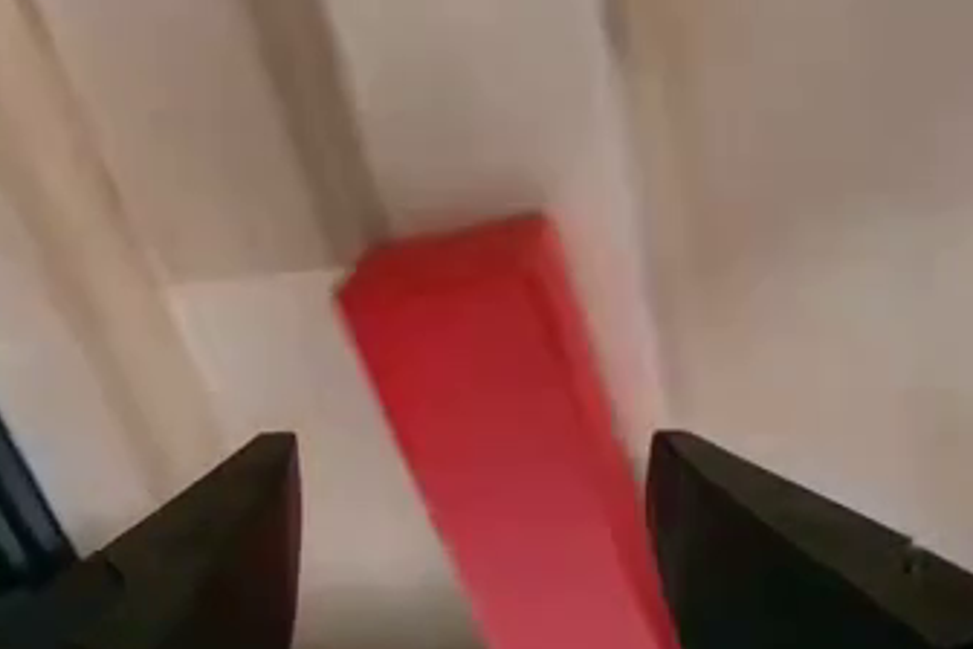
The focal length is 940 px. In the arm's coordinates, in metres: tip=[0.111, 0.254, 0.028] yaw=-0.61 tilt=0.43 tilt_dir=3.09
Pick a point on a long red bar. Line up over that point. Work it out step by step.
Long red bar: at (516, 476)
Where the gripper would land: (536, 360)
Gap right in the image ≈ -0.001 m
Gap up in the image ≈ -0.021 m
Image right, in the arm's axes = (cos(yaw), sin(yaw)) = (cos(-0.61), sin(-0.61)) = (0.820, -0.573)
Image up, in the arm's axes = (-sin(yaw), cos(yaw)) = (0.573, 0.820)
Move = gap right × image right + gap up × image up = -0.001 × (0.820, -0.573) + (-0.021) × (0.573, 0.820) = (-0.013, -0.017) m
Target = tip + move = (0.111, 0.254) + (-0.013, -0.017) = (0.098, 0.237) m
Length of the move = √((-0.013)² + (-0.017)²) = 0.021 m
Lined up to begin with (within 0.02 m)? 0.021 ≥ 0.02, so no
